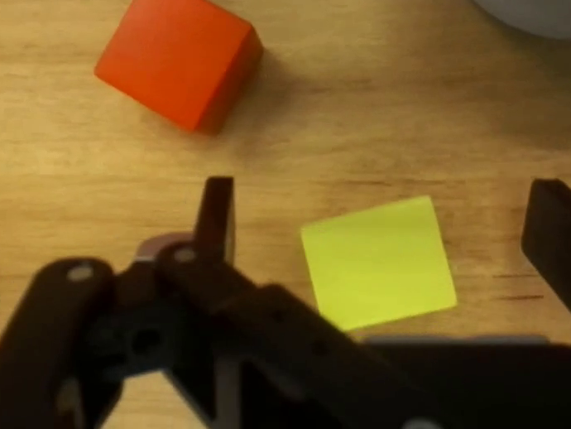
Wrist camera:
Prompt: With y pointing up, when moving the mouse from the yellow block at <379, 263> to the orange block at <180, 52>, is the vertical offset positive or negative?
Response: positive

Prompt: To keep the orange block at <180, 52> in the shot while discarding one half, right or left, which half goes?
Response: right

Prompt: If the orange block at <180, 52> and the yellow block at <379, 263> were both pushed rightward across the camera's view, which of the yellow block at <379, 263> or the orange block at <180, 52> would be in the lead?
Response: the yellow block

